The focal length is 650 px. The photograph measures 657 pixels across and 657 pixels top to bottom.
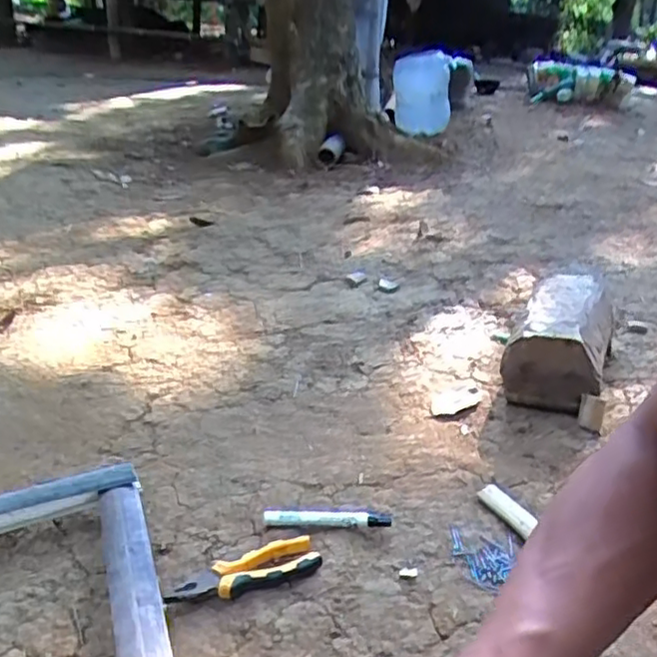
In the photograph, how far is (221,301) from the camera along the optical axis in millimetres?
1341

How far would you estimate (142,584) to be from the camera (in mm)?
612

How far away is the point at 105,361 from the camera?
44.28 inches

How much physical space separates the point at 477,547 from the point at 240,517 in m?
0.270

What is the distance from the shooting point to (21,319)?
128.4 cm

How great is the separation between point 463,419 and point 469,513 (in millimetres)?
202

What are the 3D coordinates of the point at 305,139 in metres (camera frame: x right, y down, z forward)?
(-0.094, -0.762, 2.625)

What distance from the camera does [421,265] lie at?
1.546m

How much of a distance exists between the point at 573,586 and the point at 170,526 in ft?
1.624

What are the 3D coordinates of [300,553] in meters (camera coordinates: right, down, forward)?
(-0.030, 0.236, 0.684)

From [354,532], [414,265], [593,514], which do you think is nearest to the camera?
[593,514]

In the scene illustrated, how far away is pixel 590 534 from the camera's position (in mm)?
393

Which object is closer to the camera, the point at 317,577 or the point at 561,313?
the point at 317,577

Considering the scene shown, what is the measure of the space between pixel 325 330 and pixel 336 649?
676 mm

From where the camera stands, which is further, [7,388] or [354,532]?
[7,388]

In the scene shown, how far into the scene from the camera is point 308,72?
2.659 m

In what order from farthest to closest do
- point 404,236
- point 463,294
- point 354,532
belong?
1. point 404,236
2. point 463,294
3. point 354,532

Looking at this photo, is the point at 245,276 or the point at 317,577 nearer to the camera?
the point at 317,577

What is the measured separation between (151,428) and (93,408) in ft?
0.343

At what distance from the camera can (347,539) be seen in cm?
71.0

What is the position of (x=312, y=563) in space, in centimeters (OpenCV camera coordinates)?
(-1.7, 23.9, 66.4)

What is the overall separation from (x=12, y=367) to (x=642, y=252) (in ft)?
4.672

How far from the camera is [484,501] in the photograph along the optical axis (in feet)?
2.535
